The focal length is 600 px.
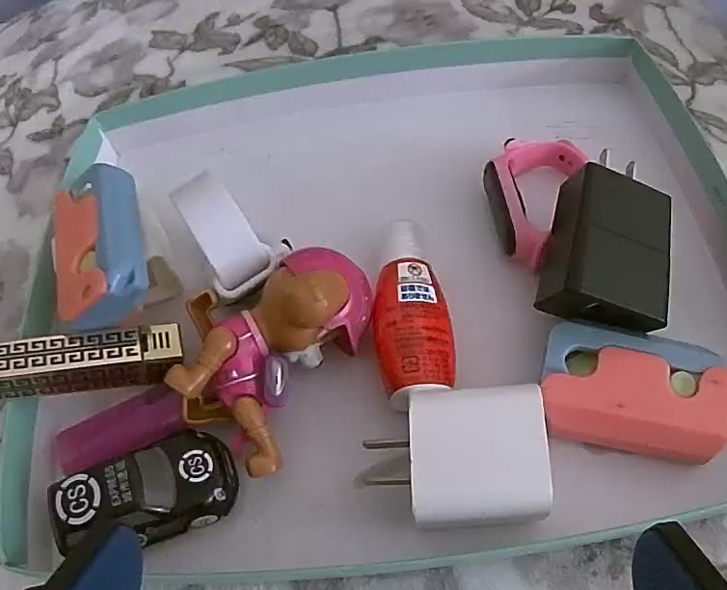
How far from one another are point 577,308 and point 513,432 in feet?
0.167

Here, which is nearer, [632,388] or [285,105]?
[632,388]

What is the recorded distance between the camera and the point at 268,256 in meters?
0.208

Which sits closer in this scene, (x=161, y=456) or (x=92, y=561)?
(x=92, y=561)

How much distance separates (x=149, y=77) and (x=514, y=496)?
1.081 feet

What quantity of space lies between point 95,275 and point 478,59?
20.6cm

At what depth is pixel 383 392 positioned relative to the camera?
21.0 cm

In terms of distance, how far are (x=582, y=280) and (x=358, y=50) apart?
0.214 metres

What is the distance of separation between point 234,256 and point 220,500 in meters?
0.083

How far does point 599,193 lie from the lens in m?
0.190

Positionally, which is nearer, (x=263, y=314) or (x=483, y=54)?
(x=263, y=314)

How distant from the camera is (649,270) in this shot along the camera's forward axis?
0.185 m

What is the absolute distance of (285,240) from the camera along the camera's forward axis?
251 millimetres

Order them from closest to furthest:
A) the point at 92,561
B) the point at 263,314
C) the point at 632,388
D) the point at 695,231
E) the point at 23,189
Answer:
the point at 92,561 → the point at 632,388 → the point at 263,314 → the point at 695,231 → the point at 23,189

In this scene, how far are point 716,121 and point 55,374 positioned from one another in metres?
0.334

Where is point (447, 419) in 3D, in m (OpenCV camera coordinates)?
(0.025, 0.037, 0.173)

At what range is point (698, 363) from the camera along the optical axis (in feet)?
0.587

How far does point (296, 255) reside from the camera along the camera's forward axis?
205 millimetres

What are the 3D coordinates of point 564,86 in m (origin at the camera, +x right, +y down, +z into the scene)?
(0.104, -0.112, 0.287)

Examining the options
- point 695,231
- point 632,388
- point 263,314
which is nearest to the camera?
point 632,388

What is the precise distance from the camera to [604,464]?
185 mm

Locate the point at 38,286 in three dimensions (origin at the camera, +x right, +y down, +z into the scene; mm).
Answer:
(-145, -6, 237)

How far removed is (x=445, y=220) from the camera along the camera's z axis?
0.248 m
